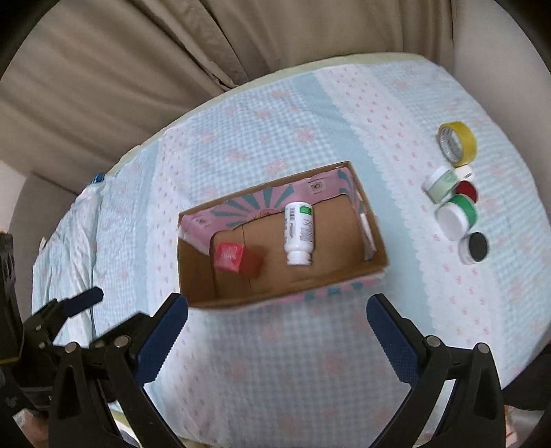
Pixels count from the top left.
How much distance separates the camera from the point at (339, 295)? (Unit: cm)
Around 33.7cm.
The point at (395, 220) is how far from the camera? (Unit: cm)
Around 34.6cm.
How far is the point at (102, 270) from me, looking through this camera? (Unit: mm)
Around 549mm.
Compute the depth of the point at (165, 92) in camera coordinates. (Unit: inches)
Around 22.5in.
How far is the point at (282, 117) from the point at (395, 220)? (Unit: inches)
Around 14.6in.
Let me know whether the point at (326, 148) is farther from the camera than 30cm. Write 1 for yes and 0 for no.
1
